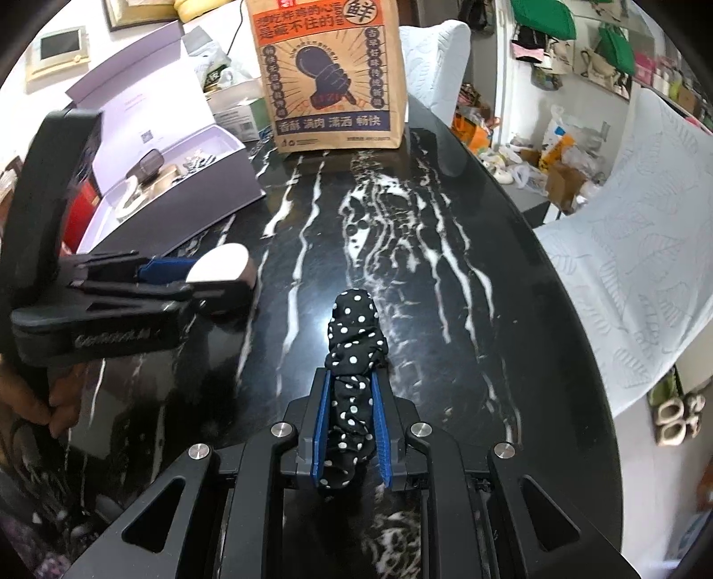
Input: What is the distance between the camera and the brown paper bag at (332, 76)?
Output: It's 216 millimeters away.
Input: What's the depth of the spot at (541, 385) in this frame?
Output: The camera is 114 millimeters from the spot at (541, 385).
Input: Which one is deeper in the image, the spot at (273, 374) or the spot at (235, 257)?
Output: The spot at (235, 257) is deeper.
Input: For this image, determine the depth of the black marble table at (446, 250).
Output: Looks like 177 millimeters.
